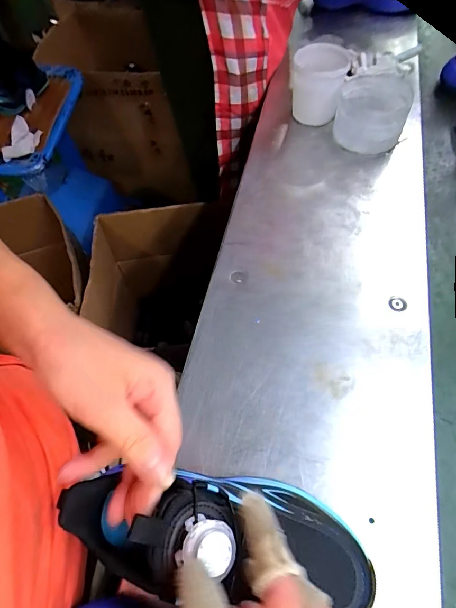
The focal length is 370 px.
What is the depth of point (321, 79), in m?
0.497
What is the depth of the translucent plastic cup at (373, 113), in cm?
51.5
